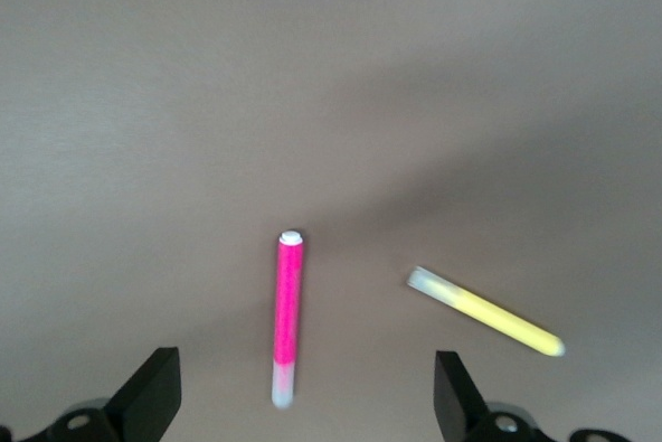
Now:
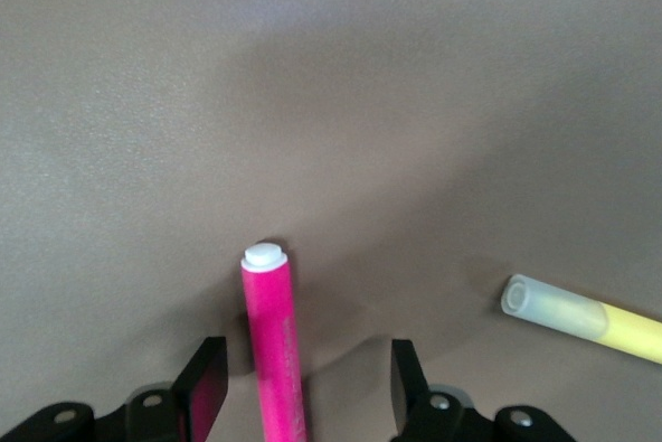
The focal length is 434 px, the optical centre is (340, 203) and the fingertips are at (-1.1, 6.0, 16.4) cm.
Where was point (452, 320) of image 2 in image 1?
[381, 285]
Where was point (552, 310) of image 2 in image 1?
[432, 287]
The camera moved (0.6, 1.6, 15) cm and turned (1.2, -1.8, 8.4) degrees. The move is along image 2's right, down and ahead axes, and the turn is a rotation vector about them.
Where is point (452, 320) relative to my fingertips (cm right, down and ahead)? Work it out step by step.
Match in image 1: (381, 285)
Lens distortion: small
Without the rotation = (381, 285) rotated by (-1.2, 1.8, -8.4) degrees = (407, 287)
Disparity in x = 407 - 452 = -45 px
Pixels from centre = 407 - 340 = 67 px
Depth = (focal length * move right - pixels from centre * move ahead) / disparity = (434 * 0.6 - 67 * 15) / (-45) = (260.4 - 1005) / (-45) = -744.6 / (-45) = 16.5 cm
Right of the camera = (x - centre x) * depth / focal length = (452 - 340) * 16.5 / 434 = 4.3 cm
Down from the camera = (y - centre y) * depth / focal length = (320 - 203) * 16.5 / 434 = 4.4 cm
From the fingertips = (right, down, depth) - fingertips = (4.3, 4.4, 16.5) - (-1.1, 6.0, 16.4) = (5.4, -1.6, 0.1) cm
Between the fingers? no
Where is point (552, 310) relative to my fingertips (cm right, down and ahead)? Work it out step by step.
Match in image 1: (432, 287)
Lens distortion: small
Without the rotation = (432, 287) rotated by (-1.2, 1.8, -8.4) degrees = (459, 282)
Disparity in x = 459 - 552 = -93 px
Pixels from centre = 459 - 340 = 119 px
Depth = (focal length * move right - pixels from centre * move ahead) / disparity = (434 * 0.6 - 119 * 15) / (-93) = (260.4 - 1785) / (-93) = -1524.6 / (-93) = 16.4 cm
Right of the camera ≈ 8.1 cm
Down from the camera ≈ 4.1 cm
From the fingertips = (right, down, depth) - fingertips = (8.1, 4.1, 16.4) - (-1.1, 6.0, 16.4) = (9.2, -1.9, 0.0) cm
Between the fingers? no
